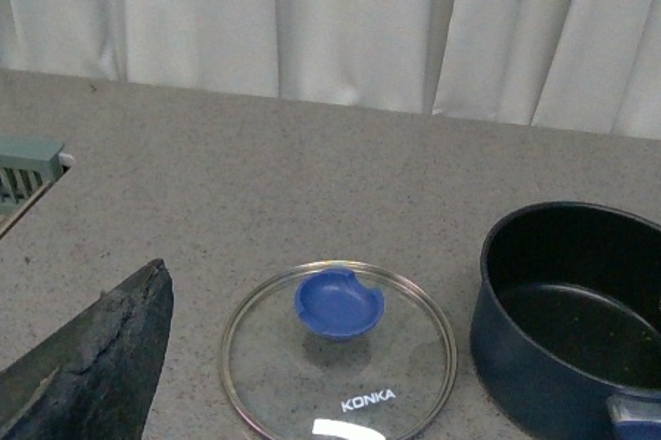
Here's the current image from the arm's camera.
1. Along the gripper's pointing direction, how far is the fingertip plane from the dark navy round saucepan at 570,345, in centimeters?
23.6 cm.
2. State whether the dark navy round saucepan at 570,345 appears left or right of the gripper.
Right.
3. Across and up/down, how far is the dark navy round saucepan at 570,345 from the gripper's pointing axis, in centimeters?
Right by 14.9 cm, then down by 26.3 cm.
